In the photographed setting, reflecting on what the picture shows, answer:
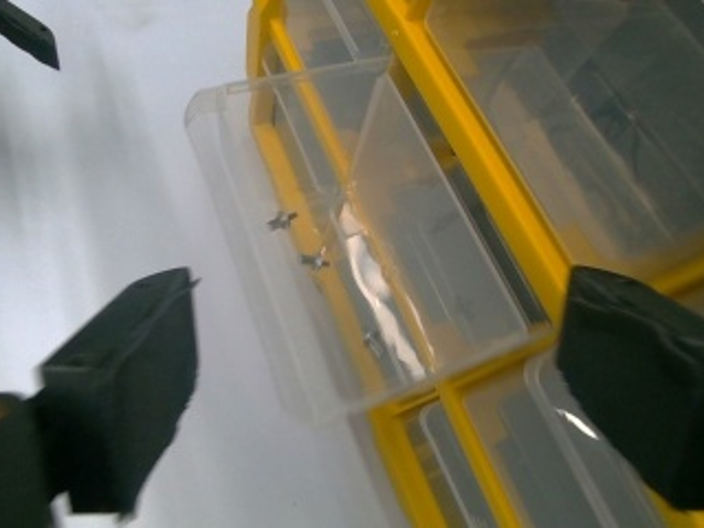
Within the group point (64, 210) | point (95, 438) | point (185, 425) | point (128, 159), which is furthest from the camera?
point (128, 159)

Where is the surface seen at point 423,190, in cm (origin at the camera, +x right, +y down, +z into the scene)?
(2.9, -3.0, 19.7)

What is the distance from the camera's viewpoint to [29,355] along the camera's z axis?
29.0cm

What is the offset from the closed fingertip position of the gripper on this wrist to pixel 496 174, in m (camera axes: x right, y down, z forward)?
(0.042, -0.037, 0.044)

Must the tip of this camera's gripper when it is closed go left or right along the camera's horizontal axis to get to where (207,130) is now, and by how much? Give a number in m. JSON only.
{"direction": "left", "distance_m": 0.055}

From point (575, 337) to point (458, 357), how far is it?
0.389 ft

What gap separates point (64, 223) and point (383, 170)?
0.245 m

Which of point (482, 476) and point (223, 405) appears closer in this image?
point (482, 476)

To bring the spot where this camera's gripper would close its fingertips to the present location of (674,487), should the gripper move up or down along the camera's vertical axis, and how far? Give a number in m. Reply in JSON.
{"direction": "down", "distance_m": 0.023}

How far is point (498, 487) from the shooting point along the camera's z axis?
0.204 metres

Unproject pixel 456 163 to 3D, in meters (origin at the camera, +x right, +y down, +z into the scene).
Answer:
(0.040, -0.039, 0.187)

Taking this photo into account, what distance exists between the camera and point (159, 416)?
75mm

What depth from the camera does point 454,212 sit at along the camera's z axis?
184 mm

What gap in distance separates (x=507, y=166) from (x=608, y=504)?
11.8 centimetres

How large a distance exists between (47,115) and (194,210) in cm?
14.1

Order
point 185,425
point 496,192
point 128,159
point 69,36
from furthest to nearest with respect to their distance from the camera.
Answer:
1. point 69,36
2. point 128,159
3. point 185,425
4. point 496,192

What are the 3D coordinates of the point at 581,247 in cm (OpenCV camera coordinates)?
(7.3, -0.5, 15.5)

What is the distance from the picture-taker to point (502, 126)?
0.163 meters

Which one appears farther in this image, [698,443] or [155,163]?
[155,163]

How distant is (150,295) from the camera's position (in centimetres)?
8.0

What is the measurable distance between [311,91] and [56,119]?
0.282 metres

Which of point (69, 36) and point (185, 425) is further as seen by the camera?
point (69, 36)

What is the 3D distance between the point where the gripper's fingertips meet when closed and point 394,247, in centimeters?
12.1

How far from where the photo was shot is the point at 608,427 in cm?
8.1

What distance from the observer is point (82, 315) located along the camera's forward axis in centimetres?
30.7

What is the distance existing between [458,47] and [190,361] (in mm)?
144

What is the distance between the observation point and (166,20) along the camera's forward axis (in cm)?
43.0
